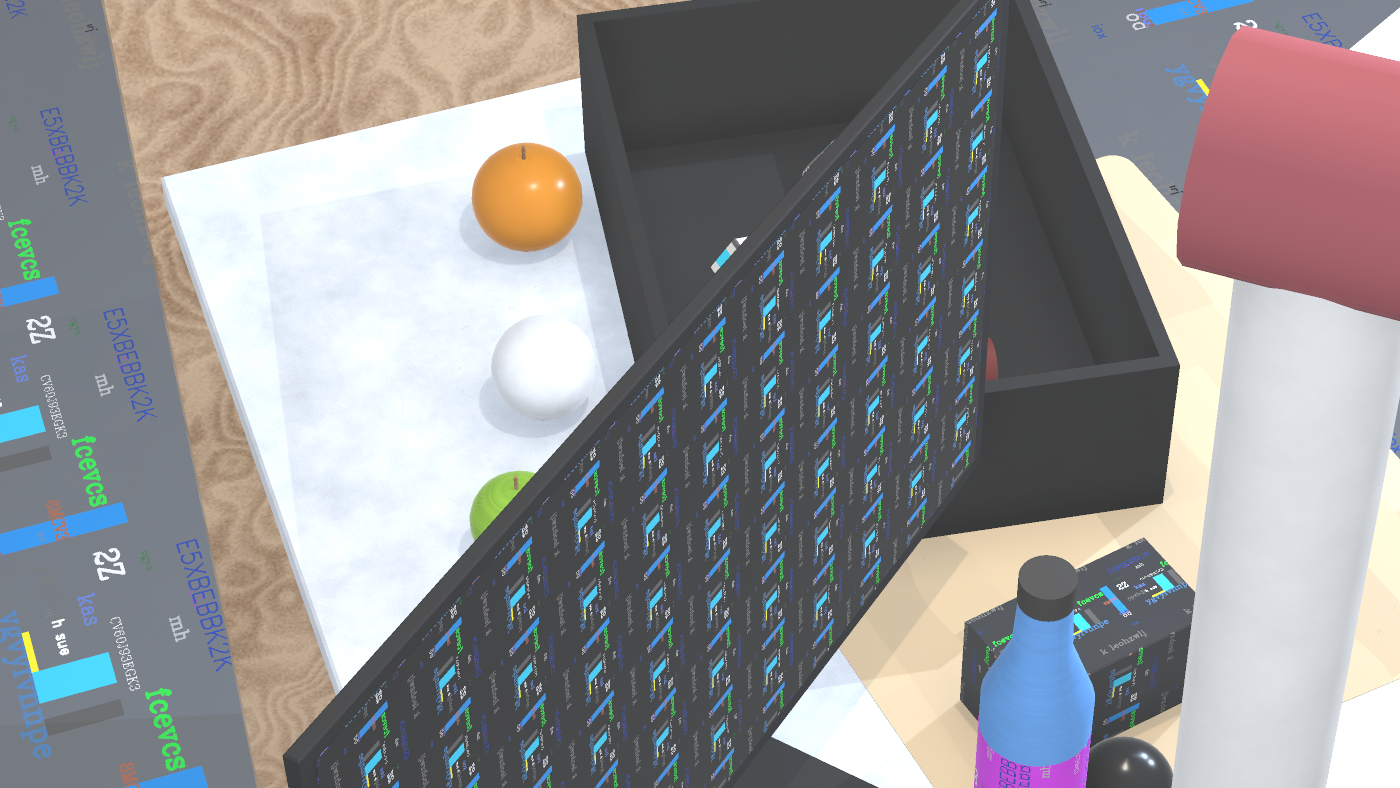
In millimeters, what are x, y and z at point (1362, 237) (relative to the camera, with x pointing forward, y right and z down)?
(1030, 220, -52)

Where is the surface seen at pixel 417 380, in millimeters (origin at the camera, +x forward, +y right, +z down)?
(2005, -183, -9)

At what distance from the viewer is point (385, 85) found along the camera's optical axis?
7.337ft

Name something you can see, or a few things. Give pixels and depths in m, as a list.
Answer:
- ball [543,367]: 1.930 m

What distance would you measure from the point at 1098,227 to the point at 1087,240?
34 mm

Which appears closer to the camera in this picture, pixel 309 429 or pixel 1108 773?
pixel 1108 773

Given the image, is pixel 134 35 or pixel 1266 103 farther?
pixel 134 35

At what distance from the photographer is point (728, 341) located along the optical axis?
1.432m

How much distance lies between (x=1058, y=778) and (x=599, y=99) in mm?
600

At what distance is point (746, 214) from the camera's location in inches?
82.94

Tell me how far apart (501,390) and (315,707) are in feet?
2.627

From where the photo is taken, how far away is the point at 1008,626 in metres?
1.755

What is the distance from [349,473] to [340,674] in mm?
163

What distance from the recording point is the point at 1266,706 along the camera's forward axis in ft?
4.090

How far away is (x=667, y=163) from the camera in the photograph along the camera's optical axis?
214.5 cm

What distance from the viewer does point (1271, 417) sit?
3.682 ft

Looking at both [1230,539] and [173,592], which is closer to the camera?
[1230,539]

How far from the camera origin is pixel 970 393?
176.4 cm
